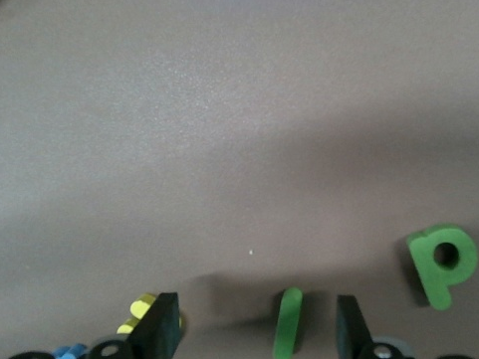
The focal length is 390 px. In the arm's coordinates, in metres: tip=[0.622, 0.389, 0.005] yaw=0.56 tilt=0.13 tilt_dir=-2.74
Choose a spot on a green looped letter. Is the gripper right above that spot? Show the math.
Green looped letter: at (438, 275)
Where the gripper would land: (263, 304)
Gap right in the picture ≈ 0.072 m
Gap up in the picture ≈ 0.017 m
Picture right, in the arm's axes = (cos(yaw), sin(yaw)) = (cos(0.56), sin(0.56)) = (0.847, 0.531)
Picture up, in the arm's axes = (-sin(yaw), cos(yaw)) = (-0.531, 0.847)
Move = gap right × picture right + gap up × picture up = 0.072 × (0.847, 0.531) + 0.017 × (-0.531, 0.847) = (0.052, 0.053) m
New position = tip + move = (0.622, 0.389) + (0.052, 0.053) = (0.674, 0.442) m
Length of the move = √(0.052² + 0.053²) = 0.074 m
Lined up (within 0.02 m)? 0.074 ≥ 0.02, so no
